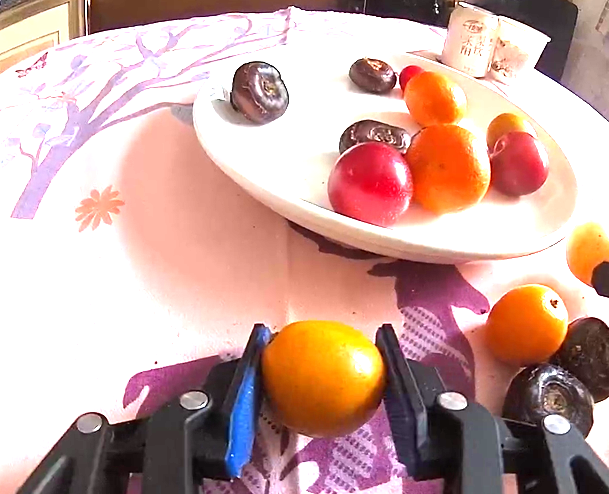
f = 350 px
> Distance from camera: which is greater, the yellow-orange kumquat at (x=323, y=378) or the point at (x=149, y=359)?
point at (x=149, y=359)
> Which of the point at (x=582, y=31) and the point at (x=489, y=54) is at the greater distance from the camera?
point at (x=582, y=31)
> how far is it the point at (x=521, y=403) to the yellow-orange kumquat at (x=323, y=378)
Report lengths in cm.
8.1
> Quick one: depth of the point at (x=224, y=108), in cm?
21.2
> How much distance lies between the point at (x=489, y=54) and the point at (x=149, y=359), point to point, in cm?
45.9
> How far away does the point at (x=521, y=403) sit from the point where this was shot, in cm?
10.4
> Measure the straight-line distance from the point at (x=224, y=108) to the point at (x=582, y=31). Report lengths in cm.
164.5
